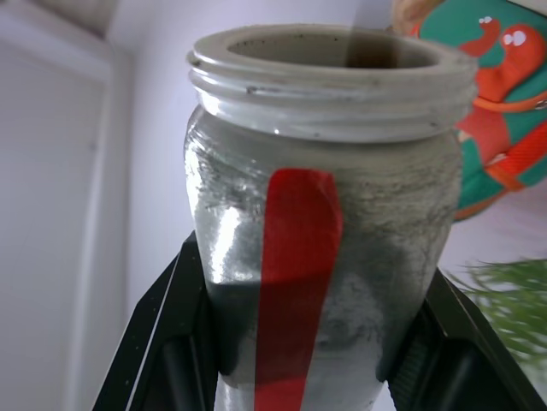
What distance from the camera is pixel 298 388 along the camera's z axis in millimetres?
67

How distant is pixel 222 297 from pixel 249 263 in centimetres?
1.1

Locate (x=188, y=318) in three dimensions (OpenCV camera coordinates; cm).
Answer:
(-1.5, 2.0, 6.0)

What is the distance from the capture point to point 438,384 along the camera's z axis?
63 millimetres

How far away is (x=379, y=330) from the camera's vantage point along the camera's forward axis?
0.202 ft

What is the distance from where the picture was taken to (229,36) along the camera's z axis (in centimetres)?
6.4

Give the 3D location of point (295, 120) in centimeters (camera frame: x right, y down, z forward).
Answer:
(0.4, -1.4, 5.4)

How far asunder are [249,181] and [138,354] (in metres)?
0.035

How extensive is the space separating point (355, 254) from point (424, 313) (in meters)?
0.022

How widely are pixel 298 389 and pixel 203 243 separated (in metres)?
0.035

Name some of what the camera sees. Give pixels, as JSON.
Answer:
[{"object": "jar", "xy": [324, 241]}]

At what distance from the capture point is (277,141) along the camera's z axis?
0.181ft

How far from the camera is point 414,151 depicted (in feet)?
0.184

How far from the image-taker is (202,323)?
6.3 centimetres

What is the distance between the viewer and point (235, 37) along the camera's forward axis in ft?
0.209
